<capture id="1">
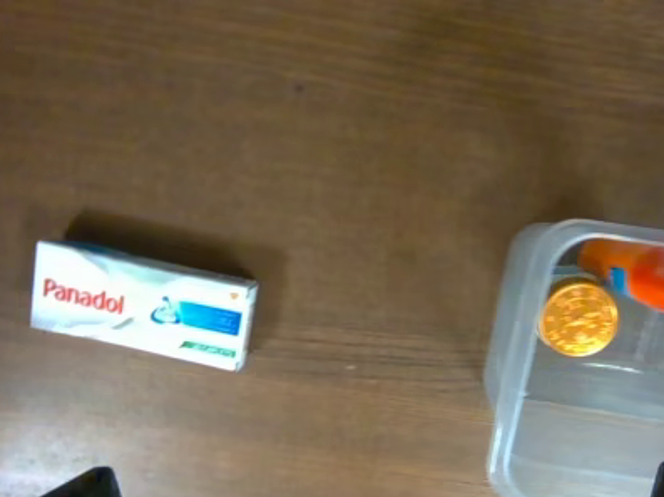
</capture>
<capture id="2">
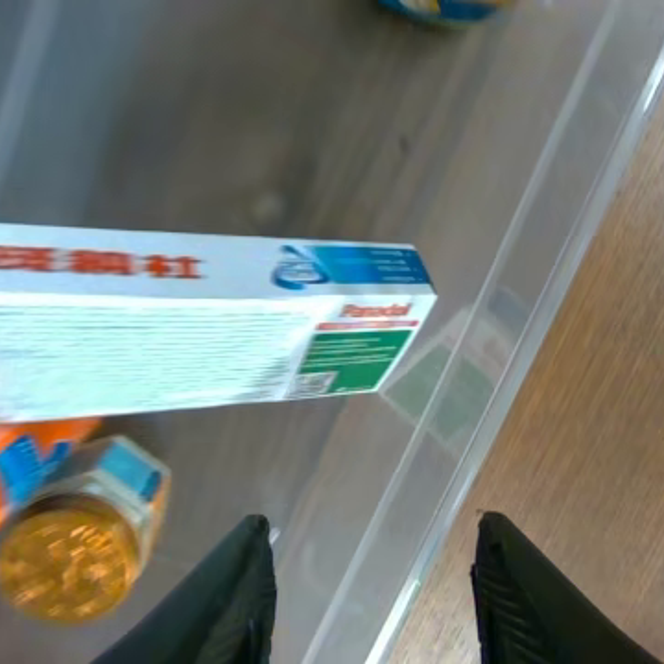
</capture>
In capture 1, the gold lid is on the right.
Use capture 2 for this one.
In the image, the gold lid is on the left.
